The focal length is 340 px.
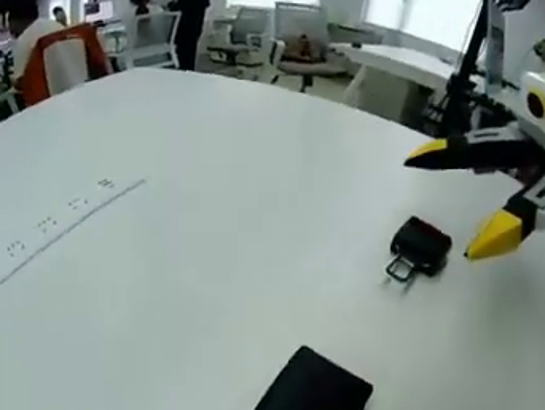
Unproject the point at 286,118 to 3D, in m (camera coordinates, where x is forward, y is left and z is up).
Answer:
(0.553, -0.020, 0.145)

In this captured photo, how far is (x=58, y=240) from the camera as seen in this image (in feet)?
0.898

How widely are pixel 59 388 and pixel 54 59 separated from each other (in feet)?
6.755

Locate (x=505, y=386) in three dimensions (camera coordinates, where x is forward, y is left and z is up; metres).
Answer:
(0.181, -0.176, -0.126)

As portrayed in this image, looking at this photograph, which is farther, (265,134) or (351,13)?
(351,13)

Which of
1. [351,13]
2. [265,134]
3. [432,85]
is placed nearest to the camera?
[265,134]

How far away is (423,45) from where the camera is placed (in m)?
3.715

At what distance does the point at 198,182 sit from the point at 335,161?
0.585ft

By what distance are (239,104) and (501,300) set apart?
1.684ft

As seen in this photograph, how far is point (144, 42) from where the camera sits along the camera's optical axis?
110.01 inches

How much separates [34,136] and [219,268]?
487 millimetres

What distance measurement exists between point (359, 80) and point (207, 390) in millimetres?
2199

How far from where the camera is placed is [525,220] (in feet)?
0.705

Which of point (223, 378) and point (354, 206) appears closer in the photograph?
point (223, 378)

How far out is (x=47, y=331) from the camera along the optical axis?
19.4 centimetres

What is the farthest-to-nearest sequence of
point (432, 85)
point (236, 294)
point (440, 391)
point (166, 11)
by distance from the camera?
point (166, 11) > point (432, 85) > point (236, 294) > point (440, 391)

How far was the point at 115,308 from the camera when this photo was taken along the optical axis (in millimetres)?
217

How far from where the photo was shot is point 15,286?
22.4cm

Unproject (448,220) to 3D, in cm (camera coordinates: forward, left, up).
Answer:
(35.6, -20.3, -1.0)

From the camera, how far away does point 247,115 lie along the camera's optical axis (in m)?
0.550

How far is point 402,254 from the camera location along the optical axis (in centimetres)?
27.4

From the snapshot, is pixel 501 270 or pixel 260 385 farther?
pixel 501 270

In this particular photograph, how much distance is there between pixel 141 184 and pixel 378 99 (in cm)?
246.6
